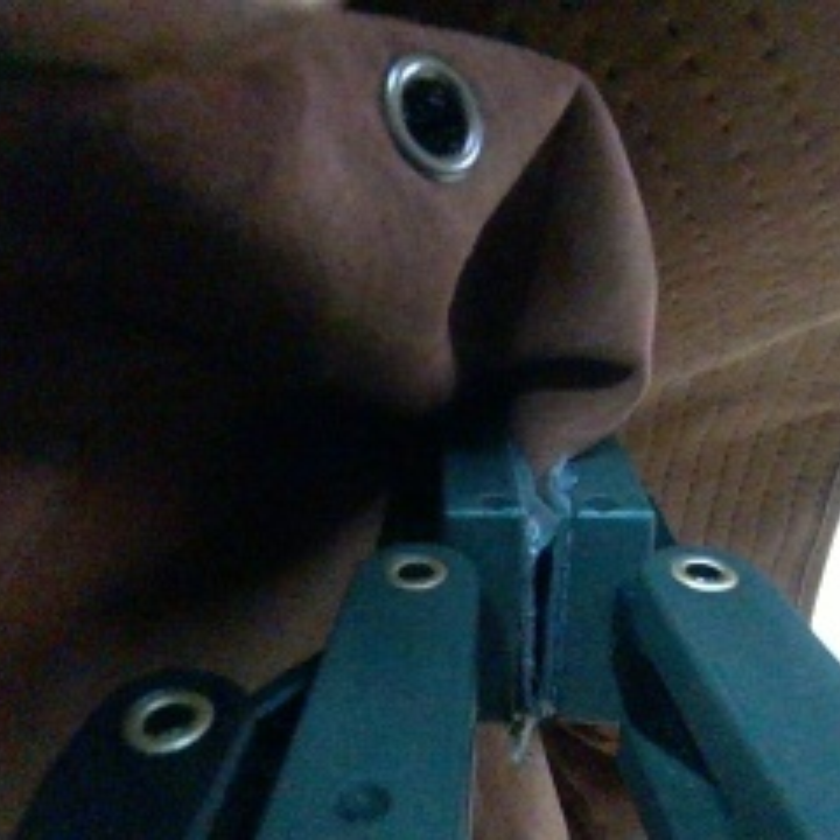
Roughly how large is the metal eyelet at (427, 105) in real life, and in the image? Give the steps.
Real span ≈ 1.3 cm
Endpoints: (403, 56), (464, 178)
Span in pixels = √((464 - 403)² + (178 - 56)²) = 136 px
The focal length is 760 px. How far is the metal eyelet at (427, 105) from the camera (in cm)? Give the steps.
Depth = focal length × real span / span in pixels = 760 × 1.3 / 136 = 7.3 cm
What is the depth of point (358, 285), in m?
0.086
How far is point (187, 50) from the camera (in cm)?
6.2
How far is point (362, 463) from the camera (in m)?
0.093
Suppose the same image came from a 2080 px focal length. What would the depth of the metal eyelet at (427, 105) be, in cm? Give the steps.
Depth = focal length × real span / span in pixels = 2080 × 1.3 / 136 = 19.9 cm
